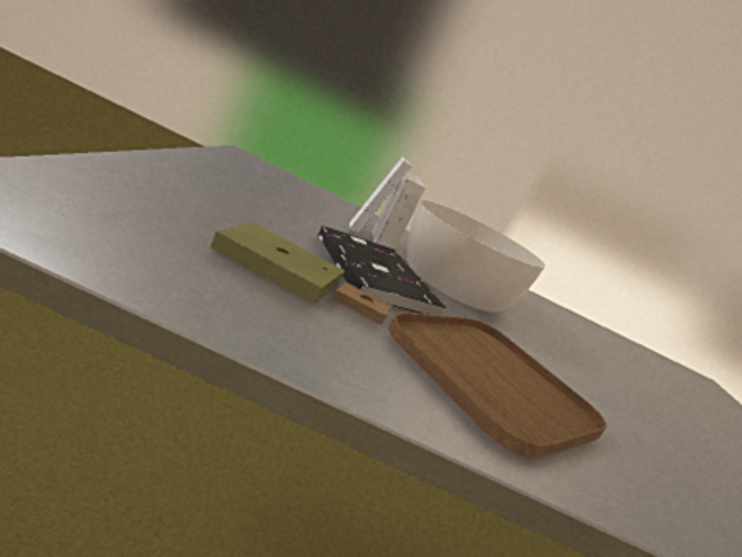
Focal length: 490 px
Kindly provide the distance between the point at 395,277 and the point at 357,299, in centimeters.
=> 12.9
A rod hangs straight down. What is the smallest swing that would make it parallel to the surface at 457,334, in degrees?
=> 90
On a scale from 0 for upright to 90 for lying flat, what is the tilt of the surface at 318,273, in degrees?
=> 90
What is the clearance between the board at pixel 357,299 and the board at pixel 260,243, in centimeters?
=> 0.8
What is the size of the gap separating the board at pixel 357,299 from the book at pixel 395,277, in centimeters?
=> 0.6
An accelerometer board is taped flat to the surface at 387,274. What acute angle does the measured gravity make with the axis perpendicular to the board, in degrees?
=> 0
